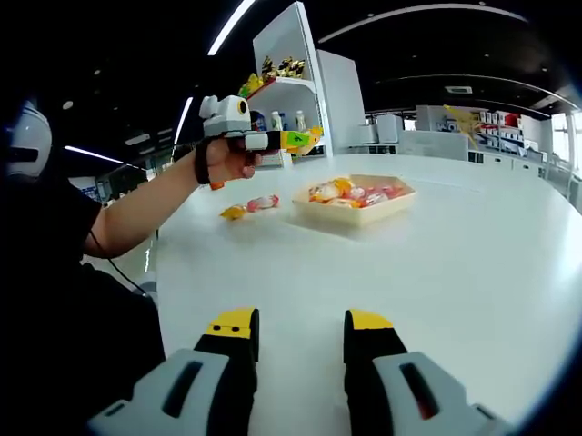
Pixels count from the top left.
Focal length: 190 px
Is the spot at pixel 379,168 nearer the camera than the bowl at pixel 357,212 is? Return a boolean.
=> False
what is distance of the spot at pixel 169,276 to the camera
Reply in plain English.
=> Relative to the camera, the spot at pixel 169,276 sits at a depth of 20.2 cm.
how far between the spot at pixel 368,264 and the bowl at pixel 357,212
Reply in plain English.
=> The spot at pixel 368,264 and the bowl at pixel 357,212 sit about 8.0 cm from each other.
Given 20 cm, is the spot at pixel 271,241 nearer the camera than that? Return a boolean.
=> False
